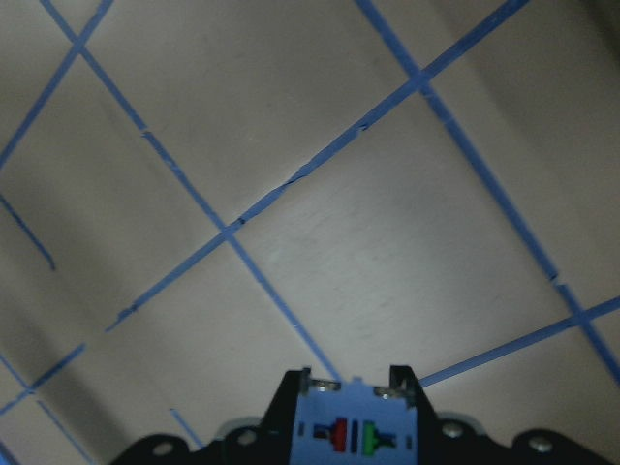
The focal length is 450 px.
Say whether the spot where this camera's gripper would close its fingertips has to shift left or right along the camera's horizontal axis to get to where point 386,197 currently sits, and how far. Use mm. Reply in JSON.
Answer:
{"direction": "right", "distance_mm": 53}

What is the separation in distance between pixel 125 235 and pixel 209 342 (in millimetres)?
158

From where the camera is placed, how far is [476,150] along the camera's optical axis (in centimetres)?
35.9

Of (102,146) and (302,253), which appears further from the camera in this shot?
(102,146)

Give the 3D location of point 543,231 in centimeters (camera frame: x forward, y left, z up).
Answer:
(36.3, -18.7, 0.1)

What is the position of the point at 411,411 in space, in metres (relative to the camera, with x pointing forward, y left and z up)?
(0.127, -0.028, -0.050)

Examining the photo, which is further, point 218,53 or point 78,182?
point 78,182

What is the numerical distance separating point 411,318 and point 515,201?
14.5cm

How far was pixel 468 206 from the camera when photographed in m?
0.38

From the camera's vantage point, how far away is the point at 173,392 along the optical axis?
58.8 cm

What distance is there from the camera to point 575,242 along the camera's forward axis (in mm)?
358

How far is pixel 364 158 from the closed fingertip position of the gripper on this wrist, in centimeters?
26.4

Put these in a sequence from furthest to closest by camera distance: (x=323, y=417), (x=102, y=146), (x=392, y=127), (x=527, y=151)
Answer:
(x=102, y=146)
(x=392, y=127)
(x=527, y=151)
(x=323, y=417)

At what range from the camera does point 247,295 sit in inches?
19.29

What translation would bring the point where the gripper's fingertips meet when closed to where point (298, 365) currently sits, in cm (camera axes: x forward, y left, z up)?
(34.1, 2.6, -9.0)

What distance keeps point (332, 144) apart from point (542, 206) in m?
0.18

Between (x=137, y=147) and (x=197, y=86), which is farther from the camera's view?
(x=137, y=147)

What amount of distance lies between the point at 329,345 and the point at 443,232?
17.4cm

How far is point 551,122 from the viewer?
13.14 inches

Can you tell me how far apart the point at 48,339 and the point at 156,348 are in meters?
0.19

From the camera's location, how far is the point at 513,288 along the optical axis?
389 mm

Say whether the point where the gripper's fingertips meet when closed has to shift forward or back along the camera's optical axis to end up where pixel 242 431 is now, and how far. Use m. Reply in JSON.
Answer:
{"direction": "back", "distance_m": 0.045}

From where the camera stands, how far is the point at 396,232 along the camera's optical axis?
15.99 inches

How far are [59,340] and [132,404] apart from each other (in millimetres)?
136

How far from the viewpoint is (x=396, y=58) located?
0.35 metres

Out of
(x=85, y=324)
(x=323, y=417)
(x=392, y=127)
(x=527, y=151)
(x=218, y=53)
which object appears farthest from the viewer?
(x=85, y=324)

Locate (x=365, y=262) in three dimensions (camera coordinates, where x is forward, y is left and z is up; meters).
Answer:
(0.428, -0.051, -0.028)
